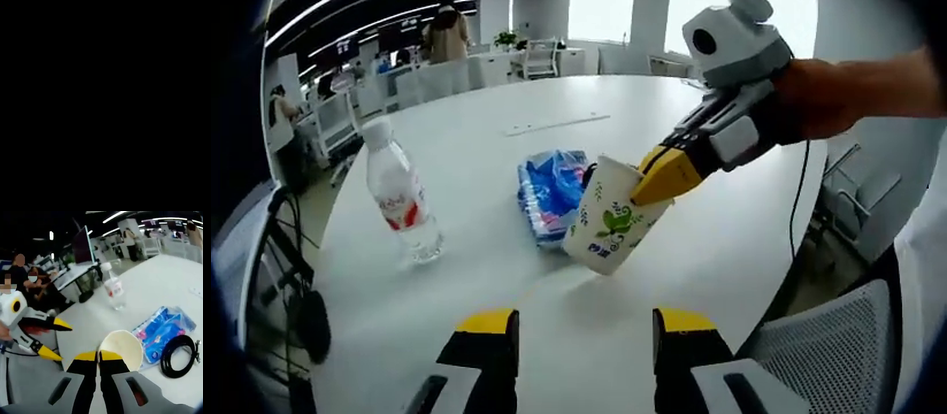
Q: Taking the blue packet seen at 163,331 as the reference, how far behind it is the point at 90,236 in depth?
A: 120.1 inches.
Q: please estimate depth for the point at 144,374
A: 6.0 inches.
Q: Is the cup seen at 123,347 nearer the camera than the point at 149,324, or is it the reverse?
A: The cup seen at 123,347.
Q: For this image, determine the depth of the point at 151,327.
A: 8.1 inches.
Q: Which of the point at 147,362 and the point at 114,236 is at the greater distance from the camera?
A: The point at 114,236.
Q: i need the depth for the point at 168,330
A: 6.7 inches.
Q: How far would I have to move to get from the point at 90,236 to the blue packet seen at 163,331 in a straight line?
A: 193.1 inches.
